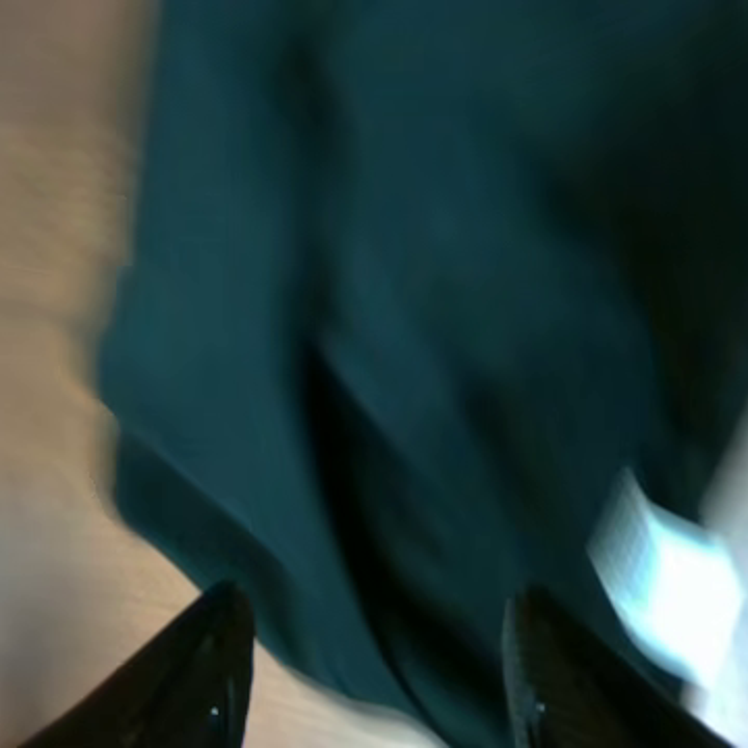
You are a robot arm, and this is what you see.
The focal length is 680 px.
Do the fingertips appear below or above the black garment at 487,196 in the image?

below

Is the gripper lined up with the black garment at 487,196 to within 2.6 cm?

no

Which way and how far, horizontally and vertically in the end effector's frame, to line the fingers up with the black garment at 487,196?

3.1 cm to the right and 3.6 cm up

